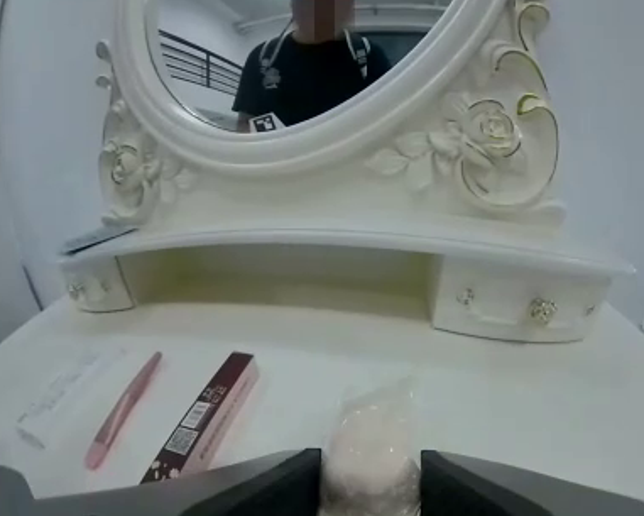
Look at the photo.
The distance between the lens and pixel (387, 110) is 0.26 m.
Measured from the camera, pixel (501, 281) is 0.18 m away.
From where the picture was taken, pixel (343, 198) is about 0.31 m away.
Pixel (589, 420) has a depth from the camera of 0.09 m.
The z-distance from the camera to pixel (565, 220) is 0.23 m.
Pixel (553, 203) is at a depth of 0.23 m.
